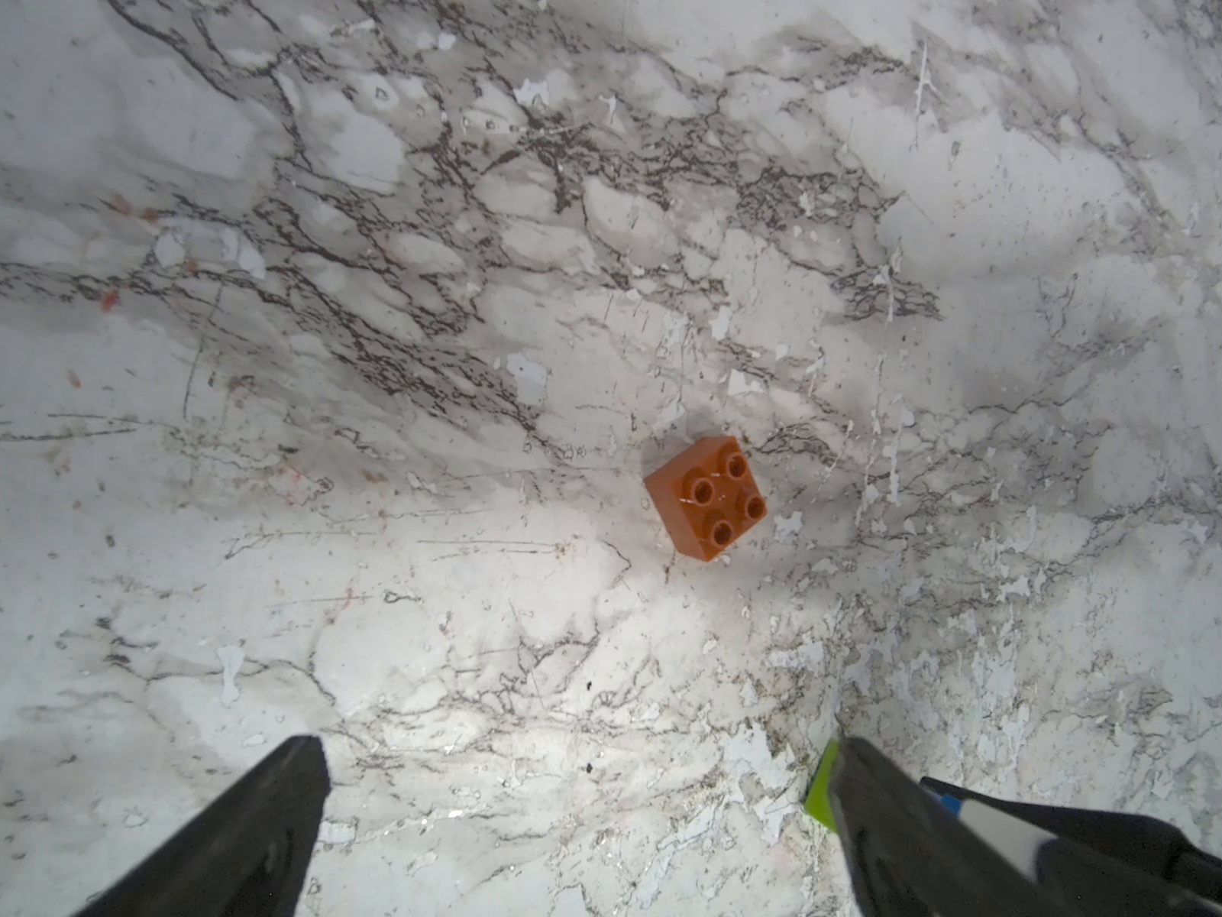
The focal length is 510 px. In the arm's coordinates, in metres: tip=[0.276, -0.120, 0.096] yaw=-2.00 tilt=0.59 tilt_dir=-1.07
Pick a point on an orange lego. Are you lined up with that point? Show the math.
Orange lego: pixel (706, 494)
Where the gripper would land: (477, 625)
Offset right in the picture ≈ 0.076 m
Offset up in the picture ≈ 0.041 m
Picture right, in the arm's axes = (cos(yaw), sin(yaw)) = (cos(-2.00), sin(-2.00)) = (-0.416, -0.909)
Picture up, in the arm's axes = (-sin(yaw), cos(yaw)) = (0.909, -0.416)
Move = offset right × picture right + offset up × picture up = 0.076 × (-0.416, -0.909) + 0.041 × (0.909, -0.416) = (0.006, -0.086) m
New position = tip + move = (0.276, -0.120) + (0.006, -0.086) = (0.282, -0.206) m
Length of the move = √(0.006² + (-0.086)²) = 0.086 m
Lined up (within 0.02 m)? 0.086 ≥ 0.02, so no
